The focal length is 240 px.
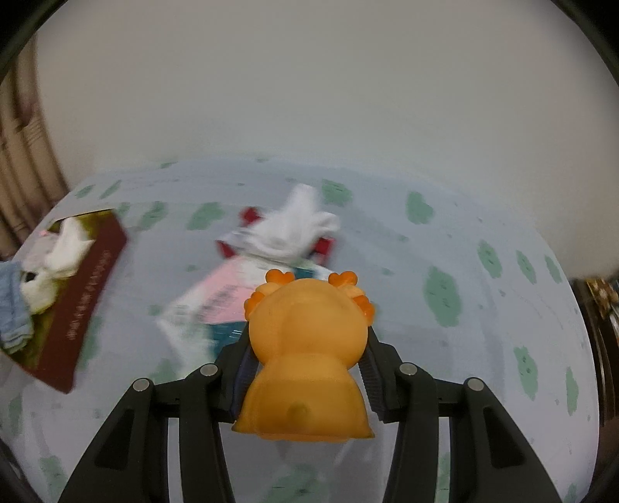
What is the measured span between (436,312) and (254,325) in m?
0.169

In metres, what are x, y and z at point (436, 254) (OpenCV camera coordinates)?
(0.139, -0.007, 0.237)

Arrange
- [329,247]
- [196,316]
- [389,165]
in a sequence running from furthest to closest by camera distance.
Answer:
[389,165] > [329,247] > [196,316]

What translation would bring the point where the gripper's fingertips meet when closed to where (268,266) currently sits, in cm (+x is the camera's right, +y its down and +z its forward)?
(-3.2, -3.3, 4.3)

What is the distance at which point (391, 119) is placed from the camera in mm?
268

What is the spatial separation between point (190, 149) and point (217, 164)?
0.064 metres

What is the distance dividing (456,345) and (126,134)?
577 mm

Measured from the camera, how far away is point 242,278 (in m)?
0.163

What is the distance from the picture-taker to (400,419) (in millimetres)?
62

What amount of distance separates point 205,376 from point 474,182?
1.338 ft

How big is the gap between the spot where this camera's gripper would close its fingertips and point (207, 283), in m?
0.085

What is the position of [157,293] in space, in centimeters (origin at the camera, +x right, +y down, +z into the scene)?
(-14.4, 3.1, 18.9)

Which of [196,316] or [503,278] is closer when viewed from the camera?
[196,316]

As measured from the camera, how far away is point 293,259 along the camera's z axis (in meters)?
0.176

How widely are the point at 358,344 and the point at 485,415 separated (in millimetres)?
56

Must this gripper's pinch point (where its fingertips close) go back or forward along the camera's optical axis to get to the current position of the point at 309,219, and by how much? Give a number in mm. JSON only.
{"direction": "forward", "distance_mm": 56}

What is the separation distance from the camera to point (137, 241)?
9.16 inches

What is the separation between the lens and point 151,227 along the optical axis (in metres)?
0.249

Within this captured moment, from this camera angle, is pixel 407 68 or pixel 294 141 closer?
pixel 407 68

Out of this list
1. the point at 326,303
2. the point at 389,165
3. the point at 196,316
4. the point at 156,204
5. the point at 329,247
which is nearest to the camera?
the point at 326,303

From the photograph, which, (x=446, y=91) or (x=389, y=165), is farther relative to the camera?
(x=389, y=165)

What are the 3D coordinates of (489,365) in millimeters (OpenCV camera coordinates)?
(158, 92, 150)

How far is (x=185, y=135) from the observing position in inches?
12.54

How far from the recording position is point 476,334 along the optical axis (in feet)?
0.563

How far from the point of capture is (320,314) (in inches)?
3.37

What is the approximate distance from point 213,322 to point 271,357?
7.1 cm

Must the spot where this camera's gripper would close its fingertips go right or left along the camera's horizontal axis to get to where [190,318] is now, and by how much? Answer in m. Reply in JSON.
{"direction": "left", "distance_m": 0.082}
